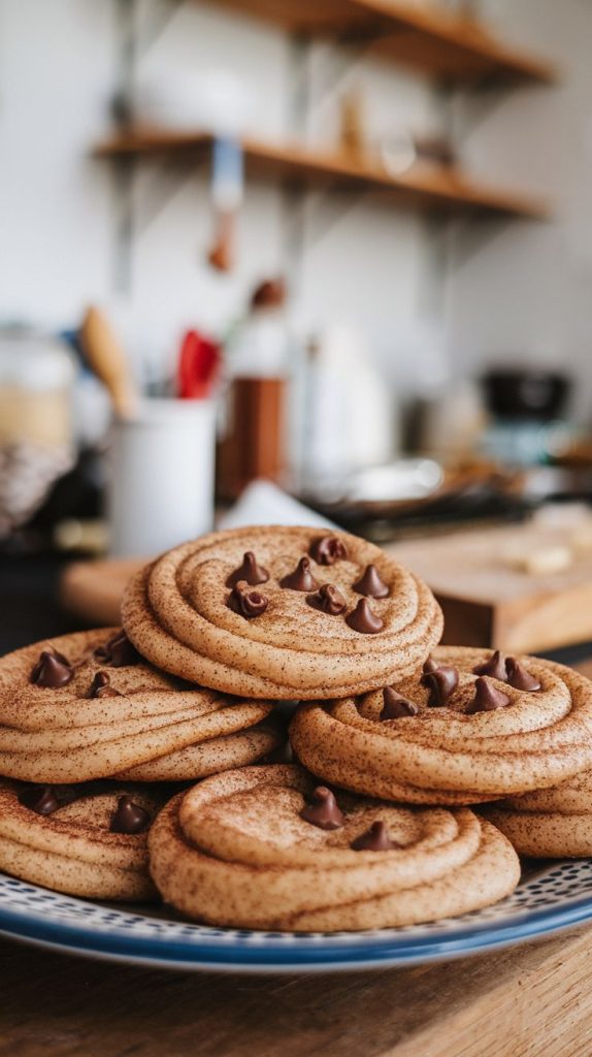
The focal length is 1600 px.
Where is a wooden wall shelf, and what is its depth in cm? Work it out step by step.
Location: (337, 172)
Endpoints: (100, 143), (547, 207)
Span in the image = √((547 − 100)² + (207 − 143)²) = 452 px
Real span ≈ 88.5 cm
Distance = focal length × real span ÷ span in the image = 1600 × 88.5 ÷ 452 = 313.3 cm
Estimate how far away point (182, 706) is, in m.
1.005
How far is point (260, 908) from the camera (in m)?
0.923
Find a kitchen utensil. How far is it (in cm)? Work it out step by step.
Location: (108, 361)
Endpoints: (88, 309), (132, 416)
Span in the image = √((132 − 88)² + (416 − 309)²) = 116 px
Real span ≈ 11.4 cm
Distance = focal length × real span ÷ span in the image = 1600 × 11.4 ÷ 116 = 157.2 cm
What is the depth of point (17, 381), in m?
2.219
